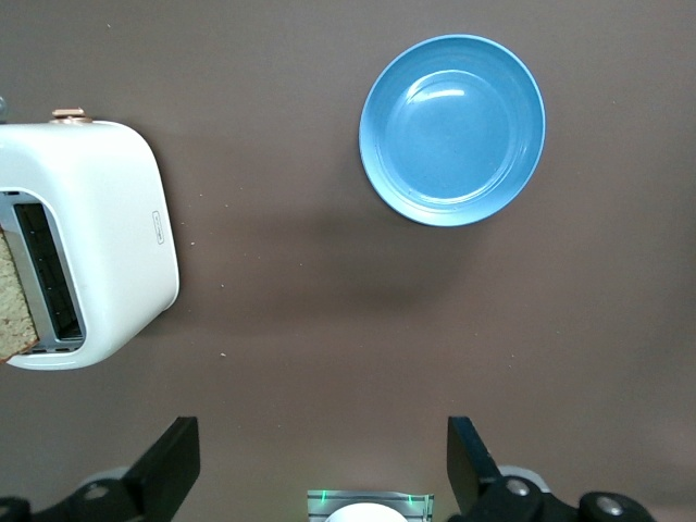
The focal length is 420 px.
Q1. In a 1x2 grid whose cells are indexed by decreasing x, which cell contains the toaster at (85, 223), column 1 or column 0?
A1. column 1

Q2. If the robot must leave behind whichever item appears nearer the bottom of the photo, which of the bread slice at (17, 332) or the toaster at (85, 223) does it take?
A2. the toaster

